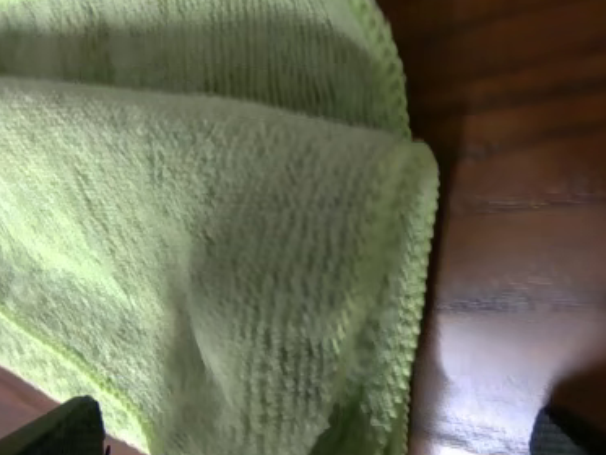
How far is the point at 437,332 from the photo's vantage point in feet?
0.332

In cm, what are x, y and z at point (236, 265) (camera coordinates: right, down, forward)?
(-1.0, 0.6, 8.2)

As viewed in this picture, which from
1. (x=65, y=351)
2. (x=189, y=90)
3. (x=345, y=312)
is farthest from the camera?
(x=65, y=351)

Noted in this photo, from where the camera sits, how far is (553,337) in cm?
8.9

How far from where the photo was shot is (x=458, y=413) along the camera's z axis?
0.102 m

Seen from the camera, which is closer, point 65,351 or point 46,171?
point 46,171

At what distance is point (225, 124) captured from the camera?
3.44 inches

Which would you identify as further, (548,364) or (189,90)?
(189,90)

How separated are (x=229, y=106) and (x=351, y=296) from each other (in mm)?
39

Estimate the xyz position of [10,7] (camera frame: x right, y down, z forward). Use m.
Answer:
(-0.083, -0.062, 0.153)

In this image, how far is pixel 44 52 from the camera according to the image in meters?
0.146

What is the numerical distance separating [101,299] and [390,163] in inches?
3.33

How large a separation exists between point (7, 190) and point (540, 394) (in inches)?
5.16

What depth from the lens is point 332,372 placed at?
0.254ft

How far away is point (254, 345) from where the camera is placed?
8.0 cm

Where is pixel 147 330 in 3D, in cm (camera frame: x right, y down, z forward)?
(-3.4, 2.3, 11.5)

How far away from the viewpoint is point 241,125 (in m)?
0.086

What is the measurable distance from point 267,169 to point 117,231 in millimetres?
43

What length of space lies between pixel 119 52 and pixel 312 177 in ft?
0.254

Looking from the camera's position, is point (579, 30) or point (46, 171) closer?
point (579, 30)

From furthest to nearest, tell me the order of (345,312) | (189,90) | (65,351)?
(65,351) > (189,90) > (345,312)

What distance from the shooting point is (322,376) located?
0.078 m

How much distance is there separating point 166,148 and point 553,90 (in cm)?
6.4
